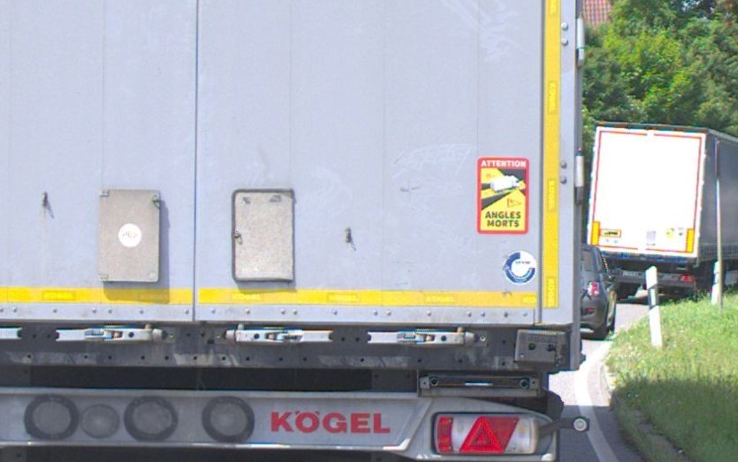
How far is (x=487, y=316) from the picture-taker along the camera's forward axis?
10.0m

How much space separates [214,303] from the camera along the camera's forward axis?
10075mm

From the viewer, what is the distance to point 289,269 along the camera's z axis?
10.3m

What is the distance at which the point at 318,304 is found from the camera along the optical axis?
1003 cm

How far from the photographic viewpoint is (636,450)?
21.2 metres

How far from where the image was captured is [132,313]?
33.0ft

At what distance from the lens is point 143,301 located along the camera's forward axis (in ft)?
32.9

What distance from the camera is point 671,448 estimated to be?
62.8 ft
